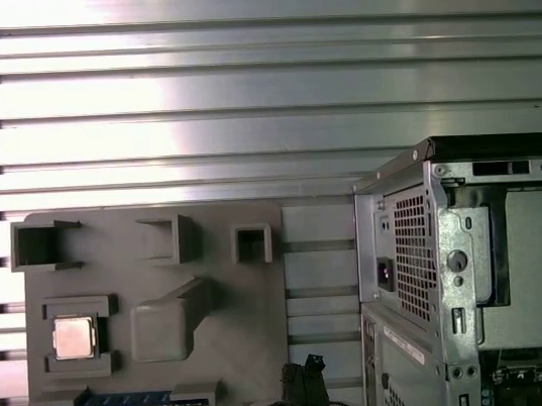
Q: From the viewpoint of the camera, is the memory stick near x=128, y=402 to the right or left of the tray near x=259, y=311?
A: Left
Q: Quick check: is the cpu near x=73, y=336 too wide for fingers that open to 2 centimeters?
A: Yes
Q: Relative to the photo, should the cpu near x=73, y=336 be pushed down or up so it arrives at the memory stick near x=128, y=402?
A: Down
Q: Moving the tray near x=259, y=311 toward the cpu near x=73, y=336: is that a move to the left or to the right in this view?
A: Left
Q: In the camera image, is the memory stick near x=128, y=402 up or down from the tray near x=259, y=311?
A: Down
